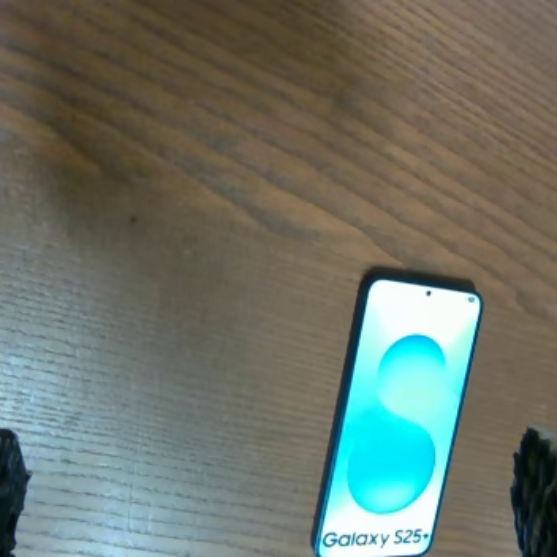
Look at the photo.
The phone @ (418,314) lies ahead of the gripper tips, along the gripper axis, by 166 millimetres.
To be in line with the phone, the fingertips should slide 74 millimetres to the right.
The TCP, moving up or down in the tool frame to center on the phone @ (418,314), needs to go 61 millimetres down.
